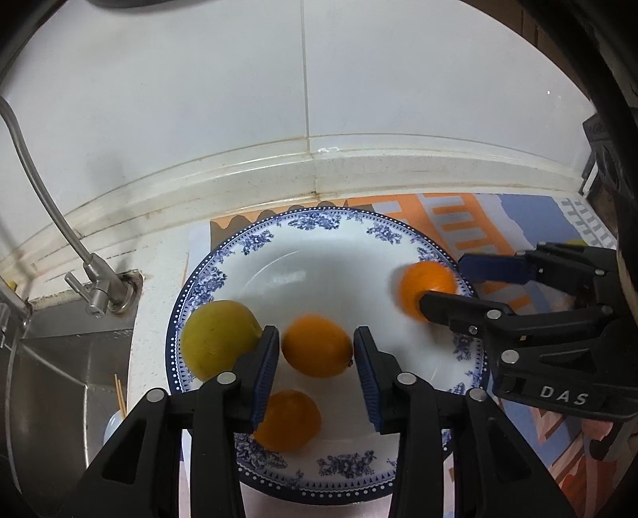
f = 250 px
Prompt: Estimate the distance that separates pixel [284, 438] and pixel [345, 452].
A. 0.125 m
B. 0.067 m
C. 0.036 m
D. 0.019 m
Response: C. 0.036 m

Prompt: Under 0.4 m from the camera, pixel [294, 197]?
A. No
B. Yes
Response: B. Yes

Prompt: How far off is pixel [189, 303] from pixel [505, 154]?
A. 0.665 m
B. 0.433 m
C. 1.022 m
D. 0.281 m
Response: B. 0.433 m

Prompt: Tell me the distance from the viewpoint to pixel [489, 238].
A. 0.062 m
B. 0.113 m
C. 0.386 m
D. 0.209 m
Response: D. 0.209 m

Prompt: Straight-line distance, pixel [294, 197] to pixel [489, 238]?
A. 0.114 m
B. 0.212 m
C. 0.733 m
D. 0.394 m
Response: B. 0.212 m

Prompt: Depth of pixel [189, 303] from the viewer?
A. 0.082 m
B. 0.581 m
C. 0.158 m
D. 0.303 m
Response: C. 0.158 m

